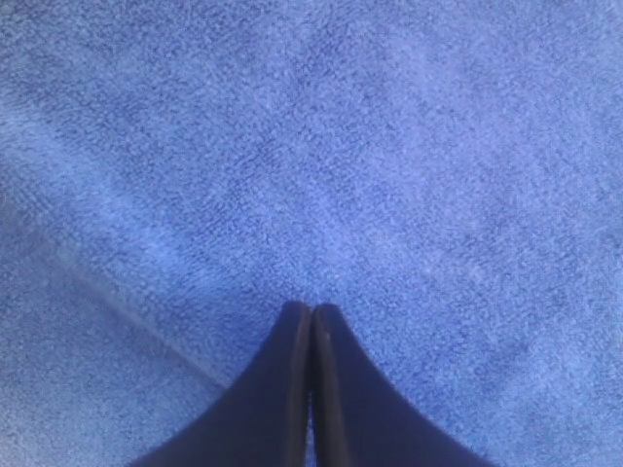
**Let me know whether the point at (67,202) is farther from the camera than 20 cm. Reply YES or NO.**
NO

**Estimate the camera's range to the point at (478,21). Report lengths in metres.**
0.129 m.

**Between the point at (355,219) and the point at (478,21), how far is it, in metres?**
Somewhere around 0.062 m.

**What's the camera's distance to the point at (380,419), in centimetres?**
Around 7.0 cm.

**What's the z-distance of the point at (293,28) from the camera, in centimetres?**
The depth is 12.4 cm.

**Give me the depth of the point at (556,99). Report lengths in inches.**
The point at (556,99) sits about 5.2 in away.

